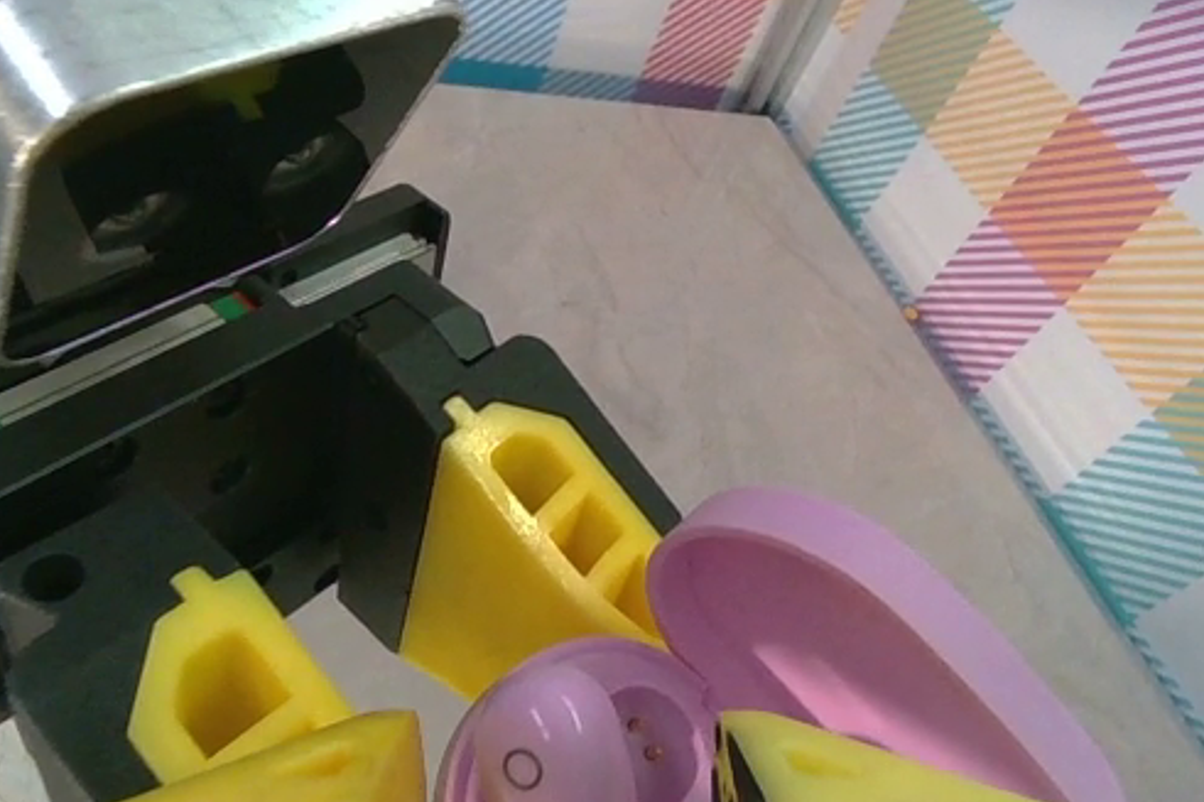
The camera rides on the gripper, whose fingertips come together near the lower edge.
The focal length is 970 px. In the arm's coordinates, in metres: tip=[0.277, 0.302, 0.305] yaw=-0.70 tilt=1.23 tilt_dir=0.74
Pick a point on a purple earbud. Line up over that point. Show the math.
Purple earbud: at (557, 788)
Spot straight below the gripper: (557, 779)
Error right in the picture: about 0.001 m
Error up in the picture: about -0.001 m
Picture right, in the arm's axes = (cos(yaw), sin(yaw)) = (cos(-0.70), sin(-0.70)) = (0.765, -0.644)
Picture up, in the arm's axes = (-sin(yaw), cos(yaw)) = (0.644, 0.765)
Move = error right * picture right + error up * picture up = 0.001 * (0.765, -0.644) + (-0.001) * (0.644, 0.765) = (0.000, -0.001) m
Target = tip + move = (0.277, 0.302) + (0.000, -0.001) = (0.277, 0.301) m
Length of the move = sqrt(0.000^2 + (-0.001)^2) = 0.001 m
Lined up to begin with (within 0.02 m)? 0.001 < 0.02, so yes
